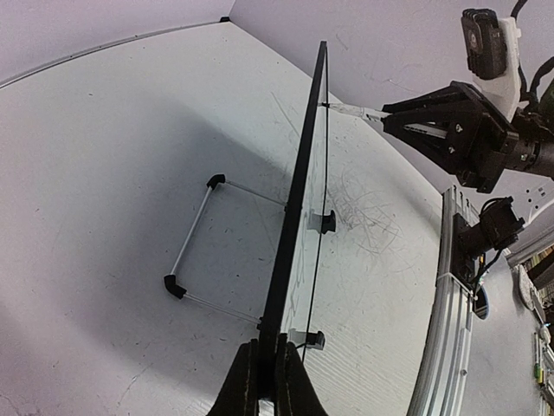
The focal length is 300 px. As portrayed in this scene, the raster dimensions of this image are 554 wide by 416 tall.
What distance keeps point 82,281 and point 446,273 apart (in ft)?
1.817

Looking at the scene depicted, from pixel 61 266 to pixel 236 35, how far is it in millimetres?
632

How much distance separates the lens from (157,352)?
22.8cm

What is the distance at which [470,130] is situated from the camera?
19.8cm

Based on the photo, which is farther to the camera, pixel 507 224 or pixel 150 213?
pixel 507 224

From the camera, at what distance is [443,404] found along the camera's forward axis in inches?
11.89

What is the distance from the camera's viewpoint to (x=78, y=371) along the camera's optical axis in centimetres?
18.4

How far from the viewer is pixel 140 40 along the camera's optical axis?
469 millimetres

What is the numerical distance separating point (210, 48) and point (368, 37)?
35.4cm

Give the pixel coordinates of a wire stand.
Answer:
[171, 284]

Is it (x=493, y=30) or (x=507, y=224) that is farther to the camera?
(x=507, y=224)

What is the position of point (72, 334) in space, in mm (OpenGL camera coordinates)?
(-171, -114, -199)

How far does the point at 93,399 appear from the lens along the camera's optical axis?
178 mm

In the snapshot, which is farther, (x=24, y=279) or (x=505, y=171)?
(x=505, y=171)

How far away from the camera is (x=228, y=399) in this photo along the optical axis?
60 millimetres

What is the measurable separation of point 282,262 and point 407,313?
376 mm

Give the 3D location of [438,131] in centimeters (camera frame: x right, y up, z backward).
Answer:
(14.6, 6.2, -22.2)

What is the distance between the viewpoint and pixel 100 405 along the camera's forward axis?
0.583ft
